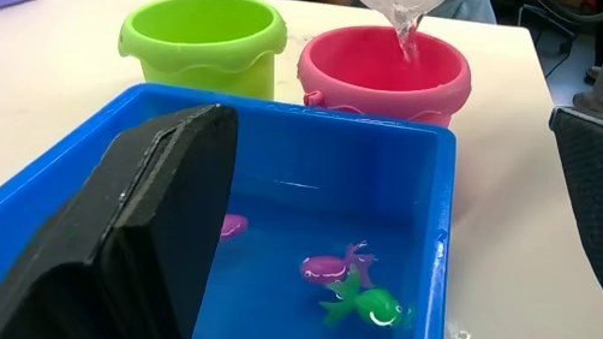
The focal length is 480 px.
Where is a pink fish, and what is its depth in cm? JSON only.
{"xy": [317, 269], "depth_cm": 24.2}
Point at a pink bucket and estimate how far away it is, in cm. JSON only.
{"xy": [354, 69], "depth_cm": 35.6}
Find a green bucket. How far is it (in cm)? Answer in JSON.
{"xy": [216, 29], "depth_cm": 39.6}
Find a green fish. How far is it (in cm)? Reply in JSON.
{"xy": [376, 305], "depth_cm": 22.1}
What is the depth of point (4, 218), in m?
0.20
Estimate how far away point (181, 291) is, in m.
0.07
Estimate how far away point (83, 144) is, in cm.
24.1
